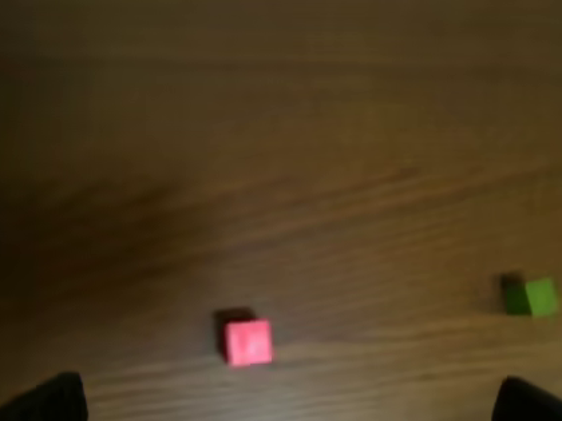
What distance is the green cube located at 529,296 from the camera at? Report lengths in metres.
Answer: 0.333
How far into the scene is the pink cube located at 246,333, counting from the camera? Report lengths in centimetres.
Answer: 27.0
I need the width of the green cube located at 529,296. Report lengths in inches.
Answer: 1.0
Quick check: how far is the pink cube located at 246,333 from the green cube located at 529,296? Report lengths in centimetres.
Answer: 22.2
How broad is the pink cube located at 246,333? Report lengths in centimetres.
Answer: 2.7
